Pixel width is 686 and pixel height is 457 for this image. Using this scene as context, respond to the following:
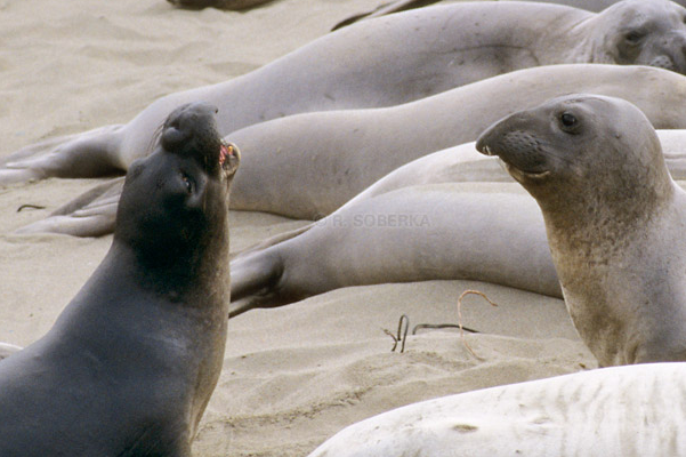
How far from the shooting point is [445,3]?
12329 millimetres

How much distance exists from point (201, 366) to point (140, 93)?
7.00 metres

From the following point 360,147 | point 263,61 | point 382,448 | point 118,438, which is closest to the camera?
point 382,448

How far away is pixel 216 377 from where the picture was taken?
22.6ft

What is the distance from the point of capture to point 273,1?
16.3 m

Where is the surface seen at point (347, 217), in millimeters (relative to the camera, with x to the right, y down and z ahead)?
(15, -35, 8977)

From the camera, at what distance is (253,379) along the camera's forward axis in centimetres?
743

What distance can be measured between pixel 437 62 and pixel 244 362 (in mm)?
4025

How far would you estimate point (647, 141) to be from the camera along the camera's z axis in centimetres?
661

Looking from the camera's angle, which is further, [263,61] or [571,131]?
[263,61]

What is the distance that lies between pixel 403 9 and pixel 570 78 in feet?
13.0

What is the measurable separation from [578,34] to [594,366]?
4580 millimetres

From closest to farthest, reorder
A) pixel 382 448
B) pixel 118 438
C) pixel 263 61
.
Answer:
pixel 382 448, pixel 118 438, pixel 263 61

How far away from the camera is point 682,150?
8473 millimetres

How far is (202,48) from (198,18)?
3.30 feet

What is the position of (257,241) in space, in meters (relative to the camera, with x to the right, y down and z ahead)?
(-0.31, 0.05, 10.14)

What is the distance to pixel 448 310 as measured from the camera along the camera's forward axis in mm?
8014

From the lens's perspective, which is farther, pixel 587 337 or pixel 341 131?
pixel 341 131

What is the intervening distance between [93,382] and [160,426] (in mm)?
194

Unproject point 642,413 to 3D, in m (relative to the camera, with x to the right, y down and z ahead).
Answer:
(0.55, 0.34, 5.07)

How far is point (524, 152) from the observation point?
259 inches

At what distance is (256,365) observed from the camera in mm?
7633

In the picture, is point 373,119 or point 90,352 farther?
point 373,119
